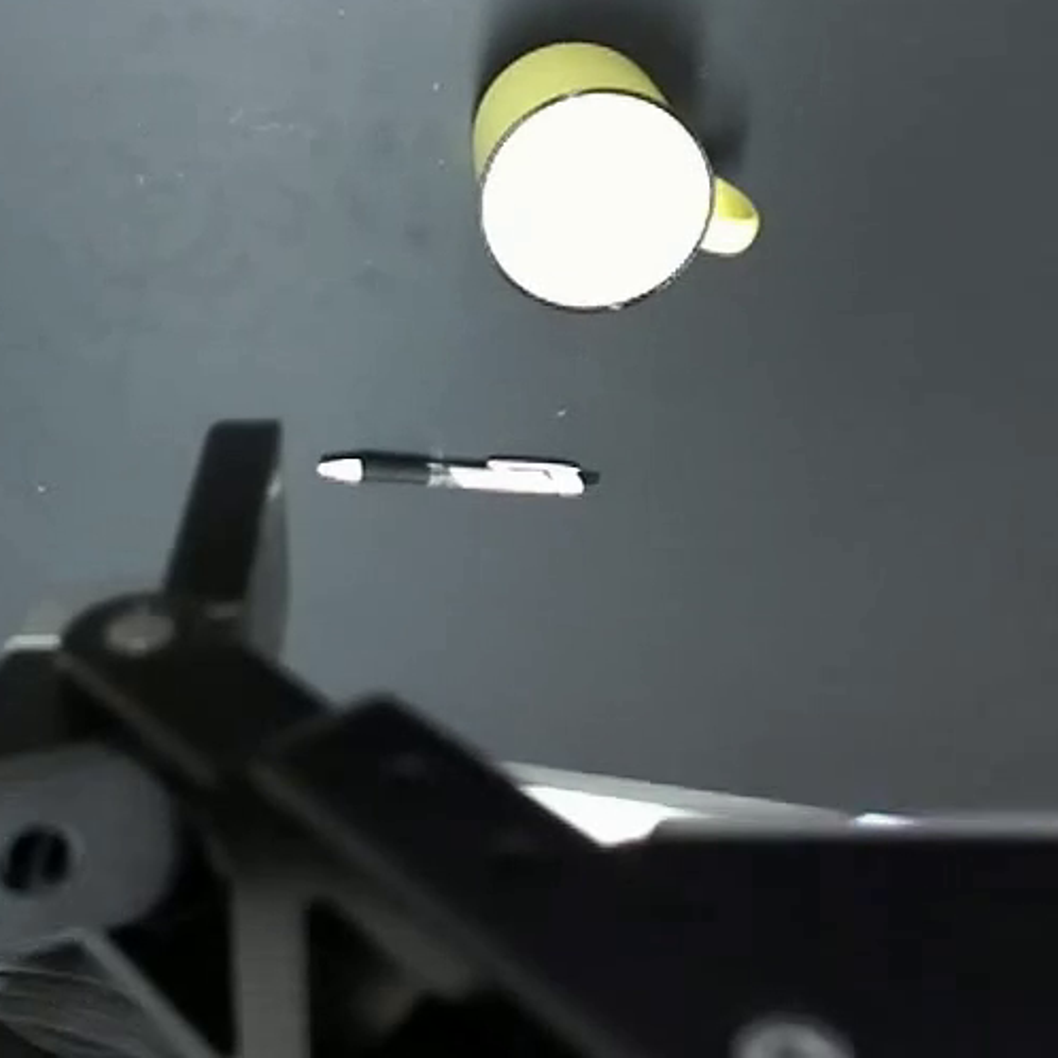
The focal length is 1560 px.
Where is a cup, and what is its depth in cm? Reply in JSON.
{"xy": [606, 200], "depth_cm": 62.1}
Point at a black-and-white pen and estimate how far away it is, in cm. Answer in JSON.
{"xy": [510, 476], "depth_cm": 77.4}
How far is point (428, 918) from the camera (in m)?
0.081
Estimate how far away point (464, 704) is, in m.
0.847
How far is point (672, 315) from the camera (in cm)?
74.6
